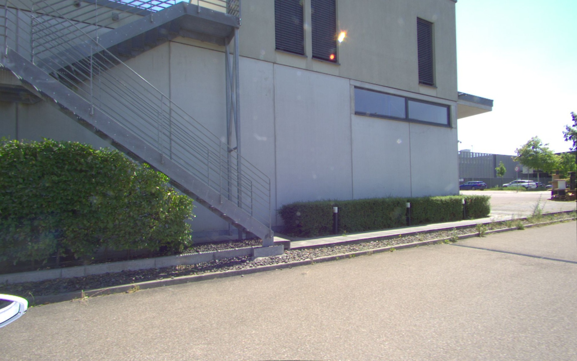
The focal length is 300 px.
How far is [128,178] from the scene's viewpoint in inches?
188

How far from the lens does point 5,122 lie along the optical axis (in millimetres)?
5895

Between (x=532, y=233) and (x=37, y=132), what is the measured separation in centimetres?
1322

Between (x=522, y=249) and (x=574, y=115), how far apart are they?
3291 centimetres

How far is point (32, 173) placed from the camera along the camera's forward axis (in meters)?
4.25

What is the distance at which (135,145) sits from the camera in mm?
4937

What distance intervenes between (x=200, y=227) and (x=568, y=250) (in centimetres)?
858

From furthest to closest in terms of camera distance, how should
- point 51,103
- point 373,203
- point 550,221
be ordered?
point 550,221 → point 373,203 → point 51,103

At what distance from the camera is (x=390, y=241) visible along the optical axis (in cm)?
756

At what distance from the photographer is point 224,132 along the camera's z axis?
7.92m

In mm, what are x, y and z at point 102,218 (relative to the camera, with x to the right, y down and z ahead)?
(-2923, 485, 4634)

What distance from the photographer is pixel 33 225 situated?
4.44m

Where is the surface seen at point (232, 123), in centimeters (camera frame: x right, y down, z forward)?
(-147, -157, 775)

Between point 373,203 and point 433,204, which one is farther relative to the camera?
point 433,204

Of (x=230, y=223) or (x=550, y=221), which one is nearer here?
(x=230, y=223)

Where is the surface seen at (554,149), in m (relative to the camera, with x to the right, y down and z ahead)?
(33.23, -4.32, 36.94)

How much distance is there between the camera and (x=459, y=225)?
947 cm

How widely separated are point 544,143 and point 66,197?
48751 millimetres

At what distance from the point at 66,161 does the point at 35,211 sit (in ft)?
2.59

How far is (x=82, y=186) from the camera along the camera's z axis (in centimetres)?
450

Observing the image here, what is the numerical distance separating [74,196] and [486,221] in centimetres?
1194

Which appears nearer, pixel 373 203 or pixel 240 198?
pixel 240 198

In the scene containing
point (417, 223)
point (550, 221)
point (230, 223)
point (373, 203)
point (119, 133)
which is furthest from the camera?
point (550, 221)
